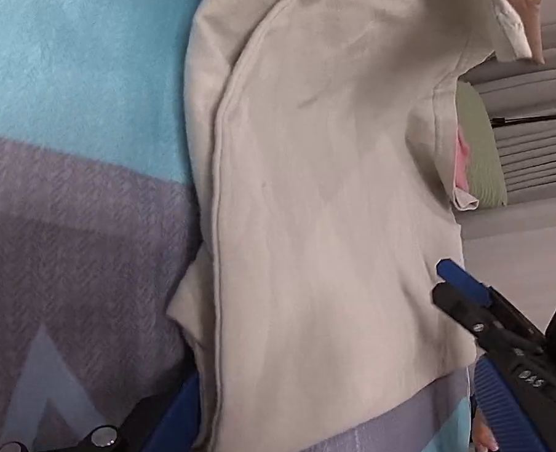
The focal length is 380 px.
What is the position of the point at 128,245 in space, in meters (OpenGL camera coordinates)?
(-0.045, -0.005, -0.107)

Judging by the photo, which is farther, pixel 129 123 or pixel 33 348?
pixel 129 123

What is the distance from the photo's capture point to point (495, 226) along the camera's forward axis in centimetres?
130.5

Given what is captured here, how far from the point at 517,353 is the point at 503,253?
4.296 ft

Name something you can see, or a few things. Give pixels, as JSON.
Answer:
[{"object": "blue-and-grey bedspread", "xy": [13, 60]}]

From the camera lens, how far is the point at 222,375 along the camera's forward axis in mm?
106

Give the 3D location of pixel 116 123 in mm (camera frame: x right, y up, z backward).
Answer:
(-52, 32, -110)

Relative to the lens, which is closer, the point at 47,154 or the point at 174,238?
the point at 47,154

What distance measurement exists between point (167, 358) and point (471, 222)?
4.884ft

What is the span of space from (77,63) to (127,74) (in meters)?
0.019

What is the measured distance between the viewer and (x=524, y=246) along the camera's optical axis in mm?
1224

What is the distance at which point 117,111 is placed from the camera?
4.36 inches

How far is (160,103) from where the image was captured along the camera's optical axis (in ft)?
0.410

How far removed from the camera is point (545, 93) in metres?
1.246

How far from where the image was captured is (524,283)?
3.926 ft

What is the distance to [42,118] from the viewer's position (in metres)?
0.089

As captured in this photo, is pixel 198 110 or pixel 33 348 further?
pixel 198 110

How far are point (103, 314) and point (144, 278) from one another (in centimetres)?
1.8
